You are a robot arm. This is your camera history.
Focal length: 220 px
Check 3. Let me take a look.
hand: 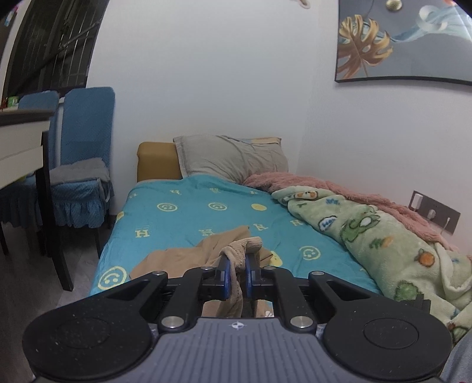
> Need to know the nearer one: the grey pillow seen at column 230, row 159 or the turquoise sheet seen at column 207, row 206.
the turquoise sheet
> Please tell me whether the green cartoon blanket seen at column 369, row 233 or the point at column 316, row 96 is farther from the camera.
the point at column 316, row 96
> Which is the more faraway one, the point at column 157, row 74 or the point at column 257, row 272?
the point at column 157, row 74
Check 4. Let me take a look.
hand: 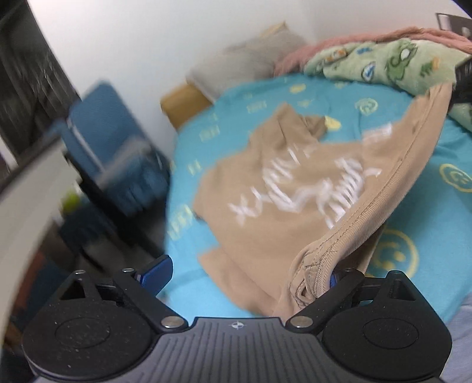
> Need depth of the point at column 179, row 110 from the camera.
1101 mm
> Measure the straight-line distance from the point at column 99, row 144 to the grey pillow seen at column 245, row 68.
992 mm
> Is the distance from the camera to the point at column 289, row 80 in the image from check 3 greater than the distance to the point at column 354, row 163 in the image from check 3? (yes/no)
yes
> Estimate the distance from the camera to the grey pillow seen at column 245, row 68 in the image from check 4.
980 mm
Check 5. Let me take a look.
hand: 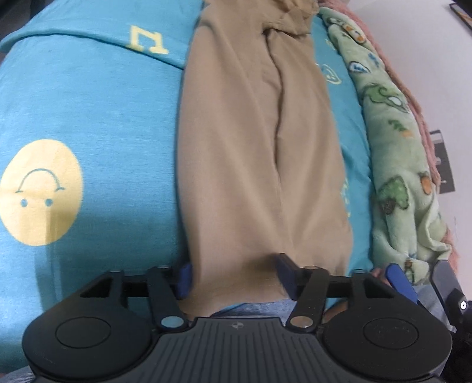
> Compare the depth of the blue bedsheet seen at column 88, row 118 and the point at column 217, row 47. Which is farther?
the point at column 217, row 47
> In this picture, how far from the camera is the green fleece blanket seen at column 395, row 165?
400 mm
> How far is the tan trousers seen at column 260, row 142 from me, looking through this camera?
190 mm
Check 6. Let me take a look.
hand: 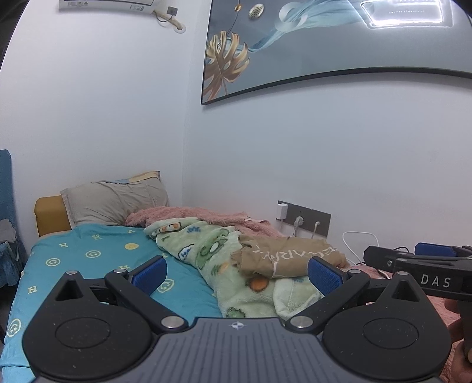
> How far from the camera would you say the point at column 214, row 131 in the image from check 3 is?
1344 mm
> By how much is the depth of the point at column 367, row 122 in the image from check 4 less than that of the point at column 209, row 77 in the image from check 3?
798 mm
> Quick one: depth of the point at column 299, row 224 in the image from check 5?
221 mm
